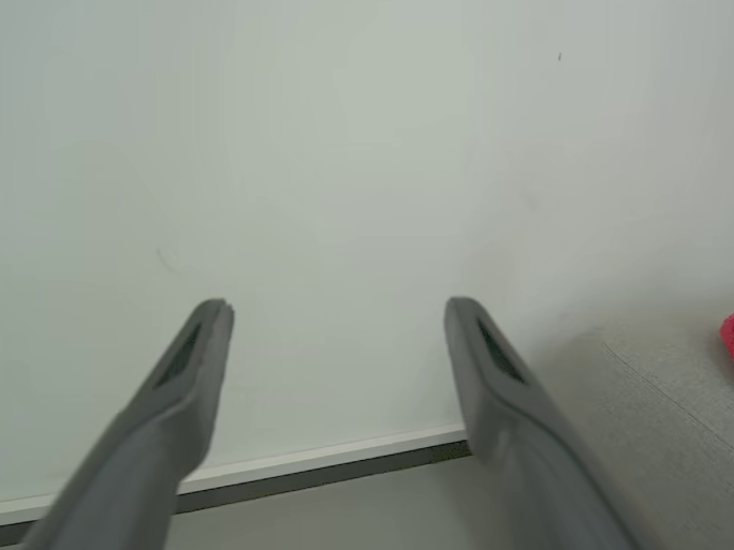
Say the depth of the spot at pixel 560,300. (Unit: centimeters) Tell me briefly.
In camera coordinates, the spot at pixel 560,300 has a depth of 77.5 centimeters.

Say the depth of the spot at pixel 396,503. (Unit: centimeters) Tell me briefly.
In camera coordinates, the spot at pixel 396,503 has a depth of 72.8 centimeters.

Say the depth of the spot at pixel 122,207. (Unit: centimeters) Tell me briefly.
In camera coordinates, the spot at pixel 122,207 has a depth of 44.0 centimeters.

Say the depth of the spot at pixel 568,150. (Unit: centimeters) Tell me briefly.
In camera coordinates, the spot at pixel 568,150 has a depth of 63.6 centimeters.

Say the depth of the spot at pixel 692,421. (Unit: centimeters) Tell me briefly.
In camera coordinates, the spot at pixel 692,421 has a depth of 51.6 centimeters.

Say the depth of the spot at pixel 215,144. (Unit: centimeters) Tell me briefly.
In camera coordinates, the spot at pixel 215,144 has a depth of 44.7 centimeters.

